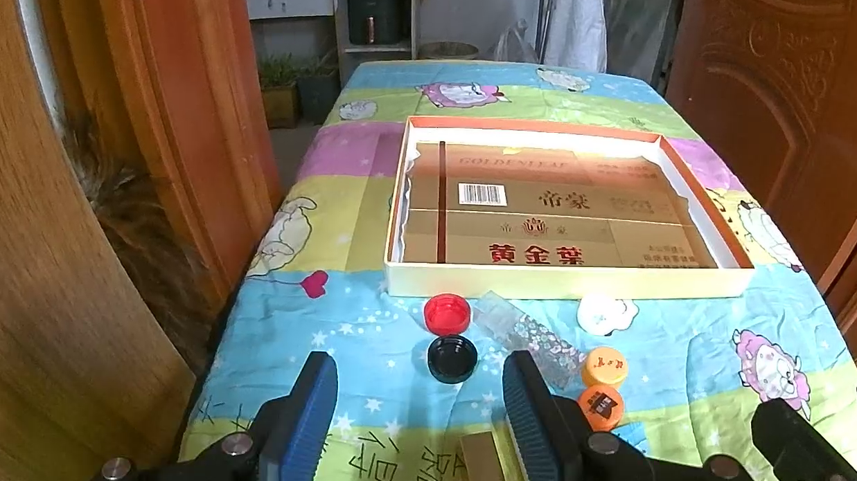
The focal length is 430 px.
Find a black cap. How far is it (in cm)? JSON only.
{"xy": [452, 356], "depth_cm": 25.1}
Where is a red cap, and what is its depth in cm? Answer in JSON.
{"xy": [447, 312], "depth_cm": 28.4}
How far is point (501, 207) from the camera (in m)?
0.365
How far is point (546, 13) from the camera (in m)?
1.674
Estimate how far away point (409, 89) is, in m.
0.595
